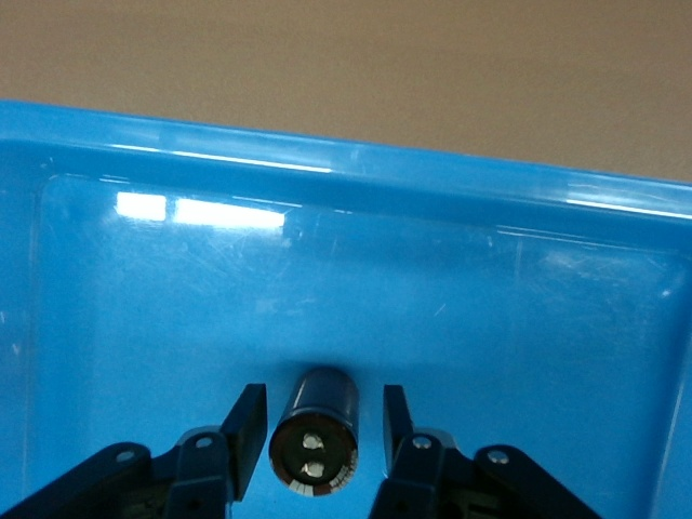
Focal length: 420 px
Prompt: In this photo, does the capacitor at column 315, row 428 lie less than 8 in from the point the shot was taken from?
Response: Yes

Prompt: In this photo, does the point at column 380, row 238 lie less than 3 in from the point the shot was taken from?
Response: No

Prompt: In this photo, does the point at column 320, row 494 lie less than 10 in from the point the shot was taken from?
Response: Yes

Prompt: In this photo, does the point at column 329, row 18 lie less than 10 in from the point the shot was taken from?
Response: Yes

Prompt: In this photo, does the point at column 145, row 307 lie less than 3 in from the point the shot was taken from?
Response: No

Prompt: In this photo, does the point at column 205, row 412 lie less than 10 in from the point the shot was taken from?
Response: Yes

